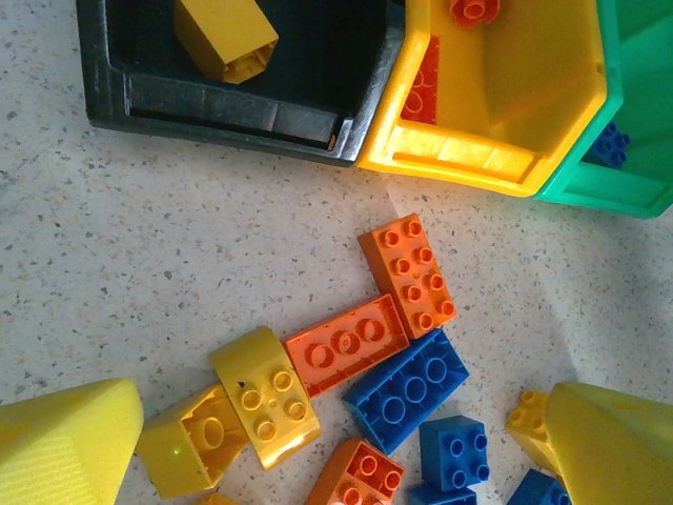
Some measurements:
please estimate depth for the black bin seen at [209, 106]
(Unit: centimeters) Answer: Approx. 17.6 cm
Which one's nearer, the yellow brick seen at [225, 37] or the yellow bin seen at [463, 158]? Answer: The yellow brick
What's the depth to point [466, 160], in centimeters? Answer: Approx. 22.3 cm
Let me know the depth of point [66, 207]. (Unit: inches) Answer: Approx. 7.2 in
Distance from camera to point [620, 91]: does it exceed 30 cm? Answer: No
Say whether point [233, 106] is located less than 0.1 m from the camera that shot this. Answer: No
